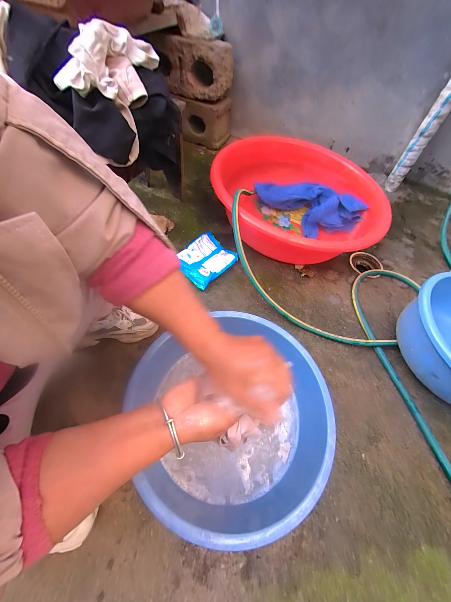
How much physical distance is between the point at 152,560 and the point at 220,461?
0.593ft

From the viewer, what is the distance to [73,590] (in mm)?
364

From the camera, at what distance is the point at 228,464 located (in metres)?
0.444

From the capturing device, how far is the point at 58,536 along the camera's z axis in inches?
6.86

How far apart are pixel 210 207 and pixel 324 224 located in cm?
42.1

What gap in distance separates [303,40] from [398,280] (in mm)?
723

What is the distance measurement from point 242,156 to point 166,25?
373mm

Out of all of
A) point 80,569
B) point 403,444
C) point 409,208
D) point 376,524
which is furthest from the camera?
point 409,208

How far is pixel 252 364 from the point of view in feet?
0.748

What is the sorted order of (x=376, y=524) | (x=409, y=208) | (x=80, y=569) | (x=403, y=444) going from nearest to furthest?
(x=80, y=569) < (x=376, y=524) < (x=403, y=444) < (x=409, y=208)

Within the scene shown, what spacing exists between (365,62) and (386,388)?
876 millimetres

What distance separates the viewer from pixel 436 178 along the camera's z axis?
0.825m

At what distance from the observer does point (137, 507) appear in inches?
16.81

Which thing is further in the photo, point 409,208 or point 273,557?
point 409,208

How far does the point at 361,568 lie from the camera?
1.320ft

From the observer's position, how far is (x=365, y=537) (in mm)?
425

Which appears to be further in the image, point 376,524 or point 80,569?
point 376,524

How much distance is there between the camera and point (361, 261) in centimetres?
82.9

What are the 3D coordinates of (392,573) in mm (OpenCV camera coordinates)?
(291, 474, 399)

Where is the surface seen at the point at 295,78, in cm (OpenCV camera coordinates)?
(22.9, -72.3, 74.7)

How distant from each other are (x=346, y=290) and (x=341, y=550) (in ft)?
2.010

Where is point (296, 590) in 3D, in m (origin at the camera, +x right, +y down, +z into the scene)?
(0.119, 0.485, 0.384)

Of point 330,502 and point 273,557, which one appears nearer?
point 273,557
